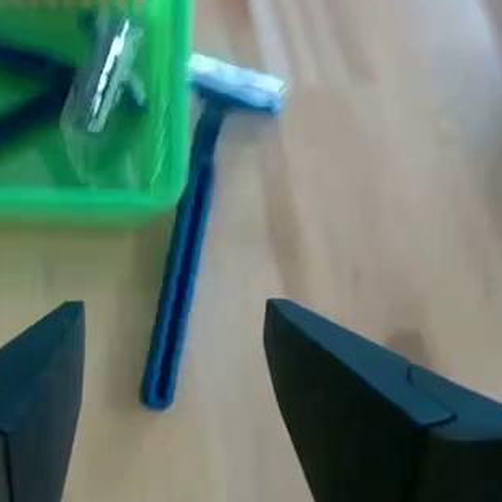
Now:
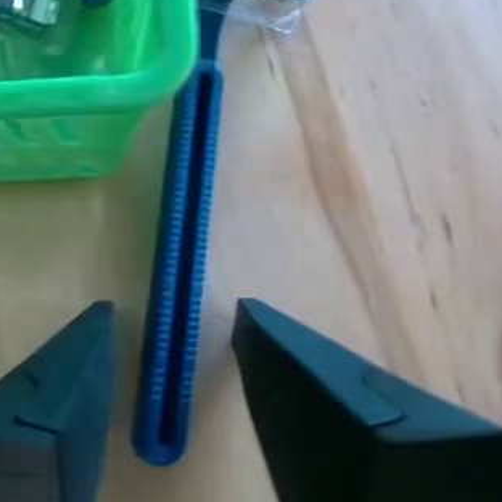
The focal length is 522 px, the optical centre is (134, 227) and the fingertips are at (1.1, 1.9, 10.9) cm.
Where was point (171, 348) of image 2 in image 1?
[168, 335]
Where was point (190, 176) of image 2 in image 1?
[189, 231]
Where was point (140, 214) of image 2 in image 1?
[157, 251]
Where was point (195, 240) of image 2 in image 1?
[190, 271]
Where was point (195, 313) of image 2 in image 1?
[185, 315]
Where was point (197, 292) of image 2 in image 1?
[188, 302]
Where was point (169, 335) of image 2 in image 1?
[168, 327]
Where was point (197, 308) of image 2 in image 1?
[187, 312]
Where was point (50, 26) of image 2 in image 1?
[105, 131]
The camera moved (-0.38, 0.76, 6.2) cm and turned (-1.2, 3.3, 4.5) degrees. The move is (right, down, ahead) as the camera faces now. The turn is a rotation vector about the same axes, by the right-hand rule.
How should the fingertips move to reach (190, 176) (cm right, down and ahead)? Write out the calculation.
In image 1: (189, 231)
Lens distortion: small
With the camera's turn undone = (189, 231) rotated by (1.2, -3.3, -4.5) degrees = (159, 217)
Parallax in y = 217 - 176 = 41 px
Pixels from centre = 217 - 227 = -10 px
Depth = (focal length · move down - pixels from centre · move ahead) / parallax = (522 · 0.76 - (-10) · 6.2) / 41 = (396.72 - (-62)) / 41 = 458.72 / 41 = 11.2 cm
Right of the camera = (x - centre x) · depth / focal length = (190 - 134) · 11.2 / 522 = 1.2 cm
Down from the camera = (y - centre y) · depth / focal length = (176 - 227) · 11.2 / 522 = -1.1 cm
Offset = (right, down, depth) - fingertips = (1.2, -1.1, 11.2) - (1.1, 1.9, 10.9) = (0.1, -3.0, 0.3) cm
Between the fingers? no
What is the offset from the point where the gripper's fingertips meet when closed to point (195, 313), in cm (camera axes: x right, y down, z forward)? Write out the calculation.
In image 1: (185, 315)
Lens distortion: small
With the camera's turn undone = (185, 315) rotated by (1.2, -3.3, -4.5) degrees = (161, 300)
Parallax in x = 161 - 195 = -34 px
Pixels from centre = 161 - 134 = 27 px
Depth = (focal length · move right - pixels from centre · move ahead) / parallax = (522 · (-0.38) - 27 · 6.2) / (-34) = (-198.36 - 167.4) / (-34) = -365.76 / (-34) = 10.8 cm
Right of the camera = (x - centre x) · depth / focal length = (195 - 134) · 10.8 / 522 = 1.3 cm
Down from the camera = (y - centre y) · depth / focal length = (313 - 227) · 10.8 / 522 = 1.8 cm
Offset = (right, down, depth) - fingertips = (1.3, 1.8, 10.8) - (1.1, 1.9, 10.9) = (0.2, -0.1, -0.1) cm
Between the fingers? yes
